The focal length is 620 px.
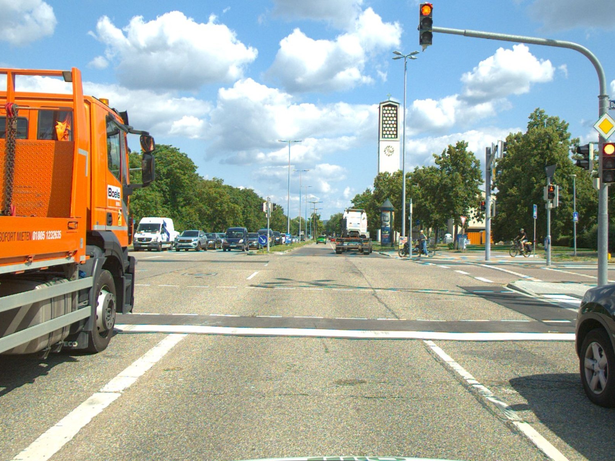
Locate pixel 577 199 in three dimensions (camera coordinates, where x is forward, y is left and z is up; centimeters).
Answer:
(5701, -2511, 269)

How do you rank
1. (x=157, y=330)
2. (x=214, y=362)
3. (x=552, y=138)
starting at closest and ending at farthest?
1. (x=214, y=362)
2. (x=157, y=330)
3. (x=552, y=138)

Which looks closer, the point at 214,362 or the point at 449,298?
the point at 214,362

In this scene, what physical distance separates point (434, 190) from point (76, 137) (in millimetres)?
54885

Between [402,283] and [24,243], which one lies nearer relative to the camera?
[24,243]

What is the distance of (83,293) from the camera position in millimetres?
6592

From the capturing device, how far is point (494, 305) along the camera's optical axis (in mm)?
12223

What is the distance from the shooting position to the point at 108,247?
7.17m

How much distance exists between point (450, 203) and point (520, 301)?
46.3 metres

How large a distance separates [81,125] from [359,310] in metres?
5.96

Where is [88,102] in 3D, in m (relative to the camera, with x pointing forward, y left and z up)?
(7.17, 2.51, 1.40)

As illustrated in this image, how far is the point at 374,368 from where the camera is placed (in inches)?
265

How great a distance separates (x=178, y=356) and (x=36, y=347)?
1897mm

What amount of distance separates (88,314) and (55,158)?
1577 mm

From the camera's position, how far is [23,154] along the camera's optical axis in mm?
6489

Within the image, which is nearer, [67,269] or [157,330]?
[67,269]

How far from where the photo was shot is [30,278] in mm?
5847

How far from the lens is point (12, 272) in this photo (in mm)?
4816

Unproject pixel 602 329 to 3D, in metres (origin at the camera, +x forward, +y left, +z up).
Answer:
(5.48, -2.64, -0.85)

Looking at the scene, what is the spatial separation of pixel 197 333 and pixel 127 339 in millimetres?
947

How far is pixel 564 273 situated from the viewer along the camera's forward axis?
798 inches

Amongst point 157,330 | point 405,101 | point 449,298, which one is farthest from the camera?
point 405,101

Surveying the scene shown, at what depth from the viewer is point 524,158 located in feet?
203
